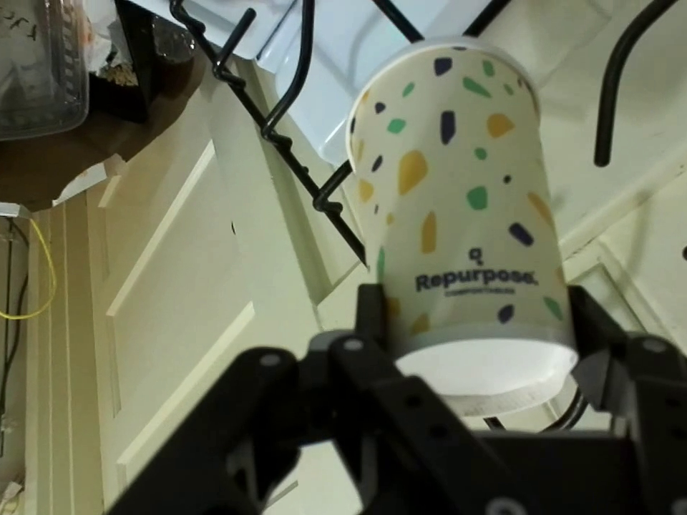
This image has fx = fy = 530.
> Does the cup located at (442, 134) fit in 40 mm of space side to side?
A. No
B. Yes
A. No
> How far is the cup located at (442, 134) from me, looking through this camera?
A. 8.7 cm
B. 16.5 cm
B. 16.5 cm
